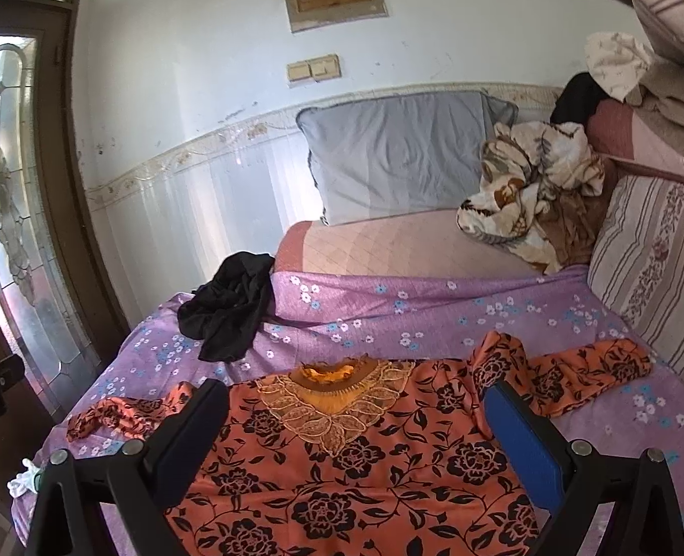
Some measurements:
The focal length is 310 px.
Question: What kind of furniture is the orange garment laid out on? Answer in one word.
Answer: Bed

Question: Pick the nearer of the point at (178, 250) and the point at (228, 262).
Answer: The point at (228, 262).

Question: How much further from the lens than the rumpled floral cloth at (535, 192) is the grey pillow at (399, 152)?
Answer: 14 cm.

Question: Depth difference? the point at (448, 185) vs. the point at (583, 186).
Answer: 23 cm.

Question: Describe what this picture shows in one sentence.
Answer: An orange garment with black flowers and a lace-like collar is spread out on a purple flowered sheet, with a crumpled black cloth, a grey pillow and piled fabrics behind it and two gripper jaws in front.

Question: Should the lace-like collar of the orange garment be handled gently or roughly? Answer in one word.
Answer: Gently

